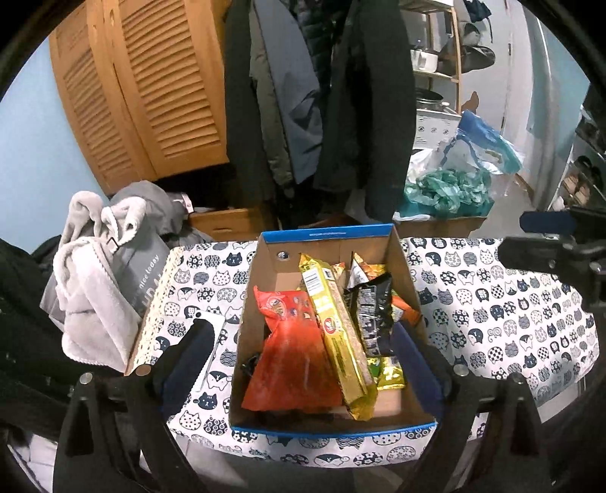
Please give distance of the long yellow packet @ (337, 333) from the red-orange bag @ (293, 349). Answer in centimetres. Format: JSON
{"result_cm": 6.0}

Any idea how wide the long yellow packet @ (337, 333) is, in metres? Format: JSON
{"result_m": 0.039}

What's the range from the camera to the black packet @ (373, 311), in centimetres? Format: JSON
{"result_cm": 26.5}

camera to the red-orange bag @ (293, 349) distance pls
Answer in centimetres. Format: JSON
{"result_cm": 21.7}

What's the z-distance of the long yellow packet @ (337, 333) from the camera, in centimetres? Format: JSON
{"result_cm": 25.2}

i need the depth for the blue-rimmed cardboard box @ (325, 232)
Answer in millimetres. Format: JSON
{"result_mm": 379}

